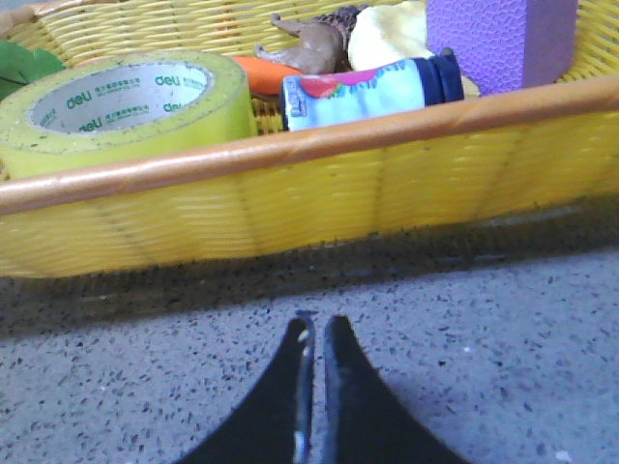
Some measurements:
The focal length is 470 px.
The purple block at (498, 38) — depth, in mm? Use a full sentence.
From the lens, the purple block at (498, 38) is about 246 millimeters away.
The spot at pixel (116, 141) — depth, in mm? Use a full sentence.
From the lens, the spot at pixel (116, 141) is about 173 millimeters away.
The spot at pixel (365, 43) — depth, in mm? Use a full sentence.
From the lens, the spot at pixel (365, 43) is about 278 millimeters away.
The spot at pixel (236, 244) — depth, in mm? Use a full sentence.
From the lens, the spot at pixel (236, 244) is about 172 millimeters away.
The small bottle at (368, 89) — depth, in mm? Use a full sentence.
From the lens, the small bottle at (368, 89) is about 207 millimeters away.
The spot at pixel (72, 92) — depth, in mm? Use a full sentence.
From the lens, the spot at pixel (72, 92) is about 234 millimeters away.
